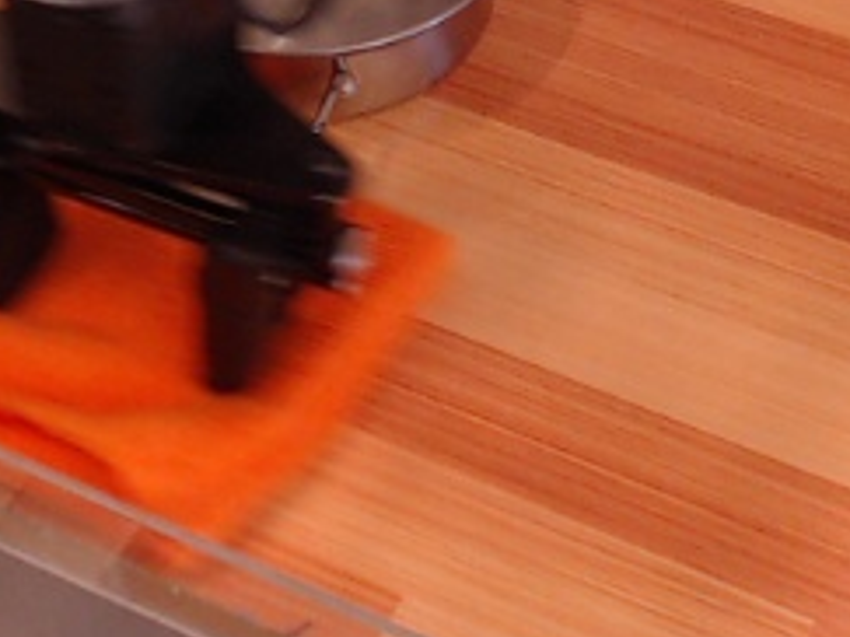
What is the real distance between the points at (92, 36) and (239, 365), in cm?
8.1
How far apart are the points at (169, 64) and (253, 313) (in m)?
0.051
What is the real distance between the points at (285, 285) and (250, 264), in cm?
1.5
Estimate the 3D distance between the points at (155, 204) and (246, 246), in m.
0.025
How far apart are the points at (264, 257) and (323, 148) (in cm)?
2.3
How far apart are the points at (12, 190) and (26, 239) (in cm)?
1.5
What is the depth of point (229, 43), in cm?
41.1
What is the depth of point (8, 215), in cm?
43.8
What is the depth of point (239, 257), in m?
0.395
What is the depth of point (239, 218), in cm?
40.0
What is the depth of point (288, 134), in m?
0.395
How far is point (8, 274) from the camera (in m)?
0.447
